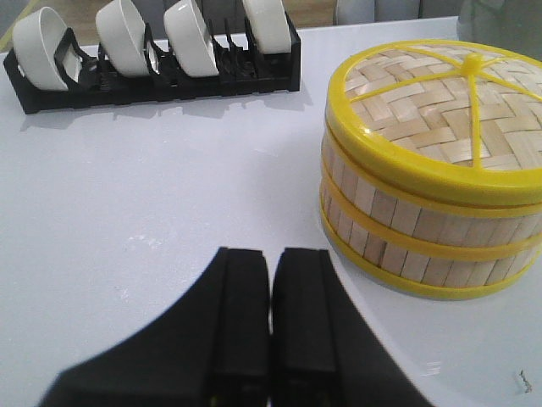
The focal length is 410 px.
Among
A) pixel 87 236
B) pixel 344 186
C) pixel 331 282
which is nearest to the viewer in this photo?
pixel 331 282

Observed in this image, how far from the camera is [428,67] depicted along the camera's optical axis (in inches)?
13.90

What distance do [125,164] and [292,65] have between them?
28.0cm

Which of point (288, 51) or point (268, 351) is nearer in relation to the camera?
point (268, 351)

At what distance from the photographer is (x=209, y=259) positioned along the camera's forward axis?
410 millimetres

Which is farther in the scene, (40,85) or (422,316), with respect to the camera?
(40,85)

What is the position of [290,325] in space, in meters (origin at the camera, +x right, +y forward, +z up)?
(0.004, 0.084, -0.028)

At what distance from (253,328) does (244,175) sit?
0.42m

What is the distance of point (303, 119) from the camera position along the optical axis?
59.1 centimetres

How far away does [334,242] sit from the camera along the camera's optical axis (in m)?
0.42

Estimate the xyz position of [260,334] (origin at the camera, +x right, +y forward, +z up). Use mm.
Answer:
(-2, 81, -29)

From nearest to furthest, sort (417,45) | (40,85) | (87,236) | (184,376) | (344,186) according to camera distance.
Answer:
(184,376) < (344,186) < (417,45) < (87,236) < (40,85)

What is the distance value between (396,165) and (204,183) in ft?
0.85

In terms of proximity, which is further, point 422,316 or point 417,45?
point 417,45

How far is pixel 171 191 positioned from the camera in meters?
0.48

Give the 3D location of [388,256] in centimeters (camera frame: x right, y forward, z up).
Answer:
(10.1, 36.2, -6.2)

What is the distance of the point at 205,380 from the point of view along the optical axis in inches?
2.56

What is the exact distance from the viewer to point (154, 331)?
7.6 cm

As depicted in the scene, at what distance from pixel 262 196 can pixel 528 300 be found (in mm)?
275

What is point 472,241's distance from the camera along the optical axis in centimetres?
31.5

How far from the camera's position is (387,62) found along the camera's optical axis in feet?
1.23

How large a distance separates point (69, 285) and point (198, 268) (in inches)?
4.68

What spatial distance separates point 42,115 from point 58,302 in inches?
13.14
